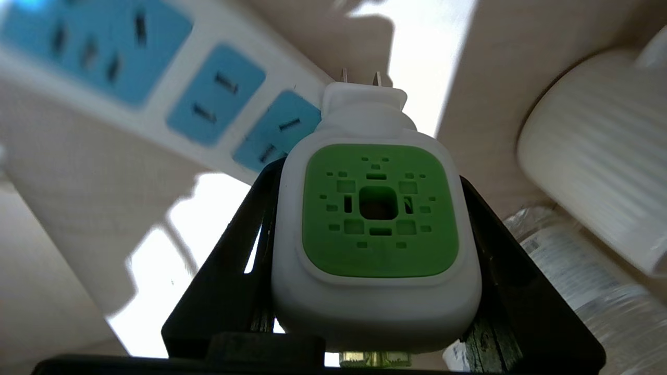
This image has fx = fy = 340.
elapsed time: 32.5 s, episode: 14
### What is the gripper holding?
It is holding a white plug-in device with a green patterned face and two metal prongs.

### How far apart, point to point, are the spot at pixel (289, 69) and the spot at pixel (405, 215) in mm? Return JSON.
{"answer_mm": 82}

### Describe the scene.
Black gripper fingers hold a white and green device with two prongs in the middle of the view. A white power strip with blue outlet sections lies at the upper left, and a white ribbed object and a clear container sit at the right. Bright patches of light and shadows fall across the surface.

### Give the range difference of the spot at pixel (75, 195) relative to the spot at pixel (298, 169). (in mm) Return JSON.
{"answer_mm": 66}

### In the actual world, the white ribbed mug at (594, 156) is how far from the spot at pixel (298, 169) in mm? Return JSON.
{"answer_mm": 152}

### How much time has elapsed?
32.5 s

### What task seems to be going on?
The gripper seems to be plugging a device into, or unplugging it from, a power strip.

